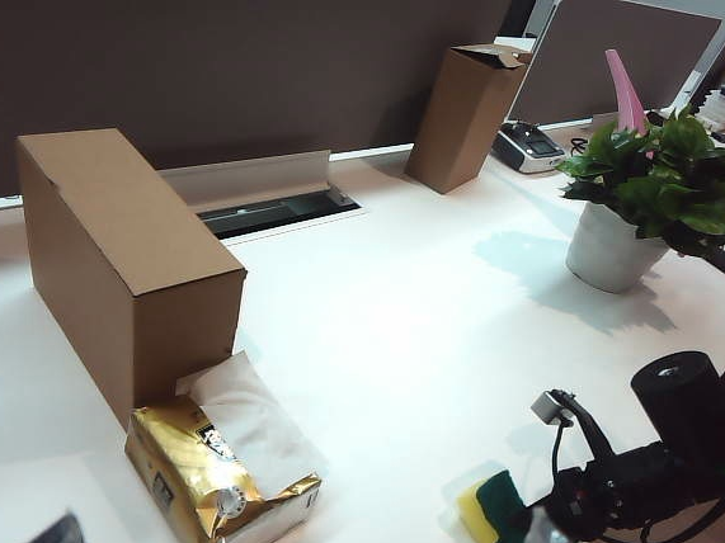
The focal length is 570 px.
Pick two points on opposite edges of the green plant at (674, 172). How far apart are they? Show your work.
Physical size ≈ 20.2 cm
Endpoints: (639, 237), (701, 124)
Size in pixels = √((701 - 639)² + (237 - 124)²) = 129 px
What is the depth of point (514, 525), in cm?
51.8
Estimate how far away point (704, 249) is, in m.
0.845
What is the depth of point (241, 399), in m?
0.498
